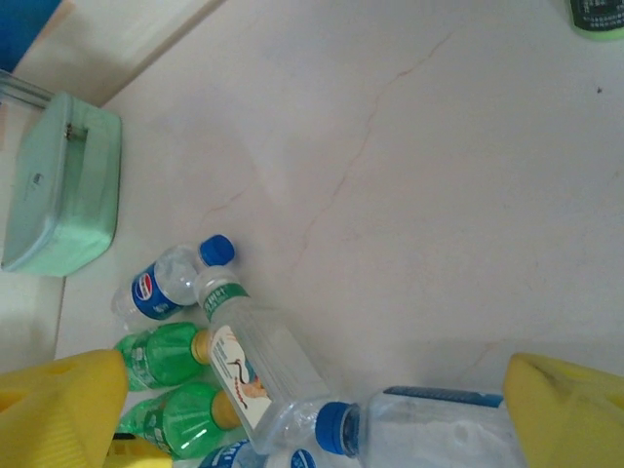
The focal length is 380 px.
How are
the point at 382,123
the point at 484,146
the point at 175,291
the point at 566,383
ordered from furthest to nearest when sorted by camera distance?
the point at 175,291 → the point at 382,123 → the point at 484,146 → the point at 566,383

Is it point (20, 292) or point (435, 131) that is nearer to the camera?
point (435, 131)

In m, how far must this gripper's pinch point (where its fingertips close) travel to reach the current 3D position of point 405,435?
0.139

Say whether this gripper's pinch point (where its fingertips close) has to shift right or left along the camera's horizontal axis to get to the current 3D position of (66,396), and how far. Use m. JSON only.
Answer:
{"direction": "left", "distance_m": 0.049}

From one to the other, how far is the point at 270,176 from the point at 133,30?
1.375 feet

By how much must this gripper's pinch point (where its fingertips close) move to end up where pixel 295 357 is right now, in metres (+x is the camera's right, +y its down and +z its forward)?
(-0.012, 0.055, 0.180)

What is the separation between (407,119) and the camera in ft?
0.955

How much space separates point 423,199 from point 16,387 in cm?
24.6

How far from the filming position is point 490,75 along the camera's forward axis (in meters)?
0.255

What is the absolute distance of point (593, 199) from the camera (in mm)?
206

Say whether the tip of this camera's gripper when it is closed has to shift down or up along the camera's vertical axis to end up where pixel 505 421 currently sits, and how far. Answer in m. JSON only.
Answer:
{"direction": "down", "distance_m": 0.050}

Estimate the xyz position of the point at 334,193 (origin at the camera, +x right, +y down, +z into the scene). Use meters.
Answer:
(0.021, -0.034, 0.322)

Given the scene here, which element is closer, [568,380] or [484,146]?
[568,380]

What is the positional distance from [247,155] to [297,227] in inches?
4.61

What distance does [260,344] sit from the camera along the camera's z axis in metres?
0.273

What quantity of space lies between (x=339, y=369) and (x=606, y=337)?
0.166m

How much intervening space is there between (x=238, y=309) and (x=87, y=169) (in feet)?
1.321

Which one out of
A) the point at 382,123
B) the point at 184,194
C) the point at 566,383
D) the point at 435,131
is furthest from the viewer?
the point at 184,194

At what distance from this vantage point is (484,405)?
0.600 ft

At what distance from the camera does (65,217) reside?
0.524 metres

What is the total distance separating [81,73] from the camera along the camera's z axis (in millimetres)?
688

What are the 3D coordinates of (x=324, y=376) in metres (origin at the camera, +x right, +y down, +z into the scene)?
(0.011, 0.109, 0.293)

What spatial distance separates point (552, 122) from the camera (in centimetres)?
22.6

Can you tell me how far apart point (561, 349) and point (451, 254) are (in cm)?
7.9

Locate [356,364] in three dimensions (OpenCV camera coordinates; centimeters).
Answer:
(3.4, 9.5, 27.8)

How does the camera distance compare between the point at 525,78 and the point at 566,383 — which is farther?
the point at 525,78

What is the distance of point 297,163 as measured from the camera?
0.357 metres
